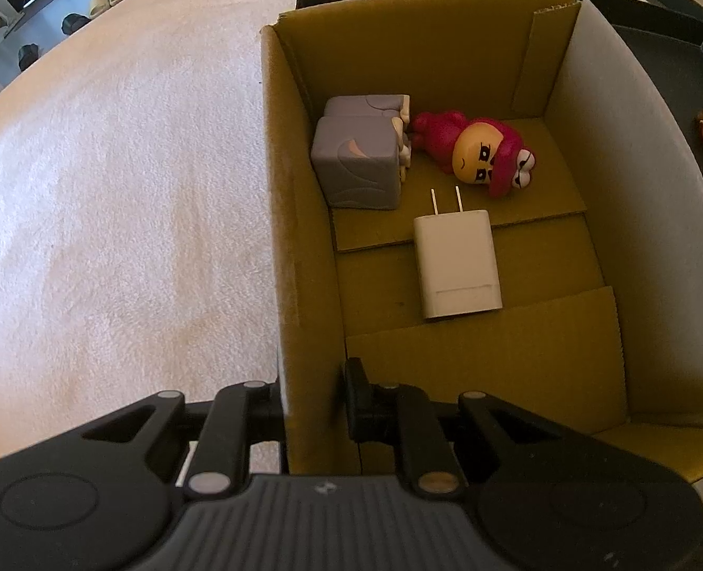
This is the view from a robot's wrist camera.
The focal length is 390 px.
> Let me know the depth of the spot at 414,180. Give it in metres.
0.197 metres
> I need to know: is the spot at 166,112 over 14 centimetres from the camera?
yes
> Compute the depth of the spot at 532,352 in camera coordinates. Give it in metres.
0.167 metres
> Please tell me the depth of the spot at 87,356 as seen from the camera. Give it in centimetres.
20.2 centimetres
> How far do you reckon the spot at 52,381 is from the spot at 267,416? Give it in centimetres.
21.2 centimetres
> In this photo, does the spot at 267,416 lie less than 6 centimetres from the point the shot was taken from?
no
